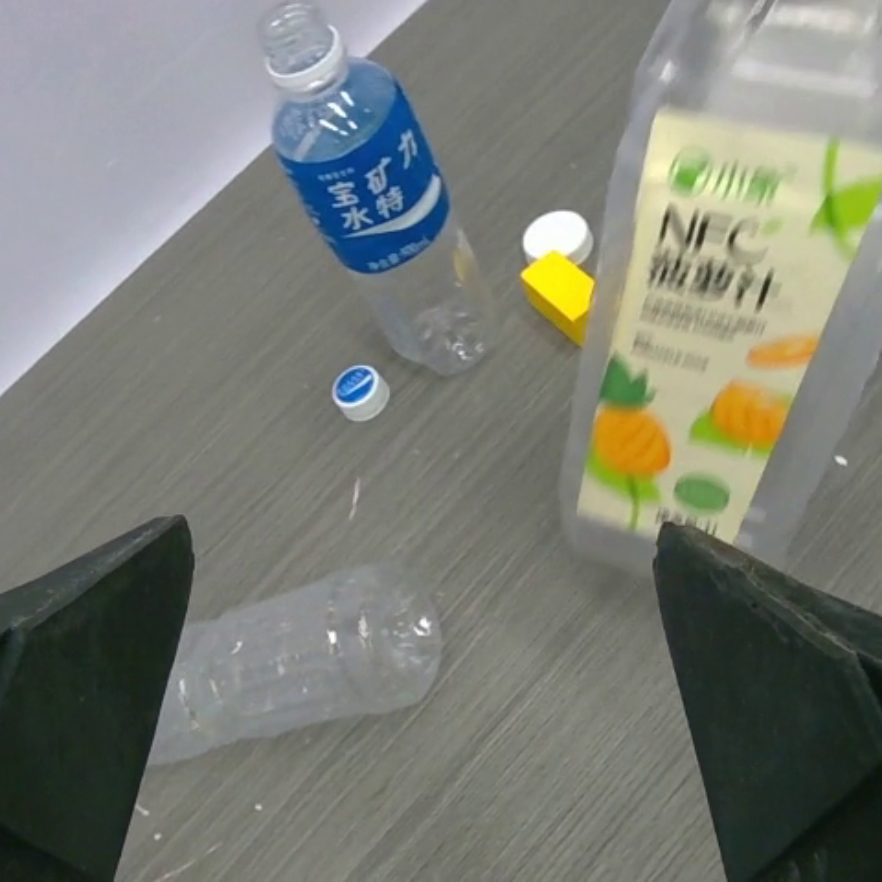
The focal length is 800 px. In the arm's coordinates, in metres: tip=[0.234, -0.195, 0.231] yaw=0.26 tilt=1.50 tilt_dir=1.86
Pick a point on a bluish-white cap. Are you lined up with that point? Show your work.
Bluish-white cap: pixel (357, 386)
Where the gripper would land if lowered straight down: (627, 784)
Gap right in the picture ≈ -0.119 m
Gap up in the picture ≈ 0.220 m
Picture right, in the arm's axes = (cos(yaw), sin(yaw)) = (cos(0.26), sin(0.26)) = (0.966, 0.257)
Picture up, in the arm's axes = (-sin(yaw), cos(yaw)) = (-0.257, 0.966)
Move = gap right × picture right + gap up × picture up = -0.119 × (0.966, 0.257) + 0.220 × (-0.257, 0.966) = (-0.171, 0.182) m
Goal = tip + move = (0.234, -0.195) + (-0.171, 0.182) = (0.063, -0.013) m
Length of the move = √((-0.171)² + 0.182²) = 0.250 m
Lined up (within 0.02 m)? 0.250 ≥ 0.02, so no
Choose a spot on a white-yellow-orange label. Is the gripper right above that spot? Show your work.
White-yellow-orange label: pixel (757, 201)
Where the gripper would land if lowered straight down: (627, 784)
Gap right in the picture ≈ 0.079 m
Gap up in the picture ≈ 0.083 m
Picture right, in the arm's axes = (cos(yaw), sin(yaw)) = (cos(0.26), sin(0.26)) = (0.966, 0.257)
Picture up, in the arm's axes = (-sin(yaw), cos(yaw)) = (-0.257, 0.966)
Move = gap right × picture right + gap up × picture up = 0.079 × (0.966, 0.257) + 0.083 × (-0.257, 0.966) = (0.055, 0.100) m
Goal = tip + move = (0.234, -0.195) + (0.055, 0.100) = (0.289, -0.095) m
Length of the move = √(0.055² + 0.100²) = 0.114 m
Lined up (within 0.02 m)? 0.114 ≥ 0.02, so no
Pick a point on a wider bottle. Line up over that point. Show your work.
Wider bottle: pixel (783, 160)
Where the gripper would land if lowered straight down: (627, 784)
Gap right in the picture ≈ 0.086 m
Gap up in the picture ≈ 0.086 m
Picture right, in the arm's axes = (cos(yaw), sin(yaw)) = (cos(0.26), sin(0.26)) = (0.966, 0.257)
Picture up, in the arm's axes = (-sin(yaw), cos(yaw)) = (-0.257, 0.966)
Move = gap right × picture right + gap up × picture up = 0.086 × (0.966, 0.257) + 0.086 × (-0.257, 0.966) = (0.061, 0.105) m
Goal = tip + move = (0.234, -0.195) + (0.061, 0.105) = (0.295, -0.090) m
Length of the move = √(0.061² + 0.105²) = 0.121 m
Lined up before the move (within 0.02 m)? 0.121 ≥ 0.02, so no
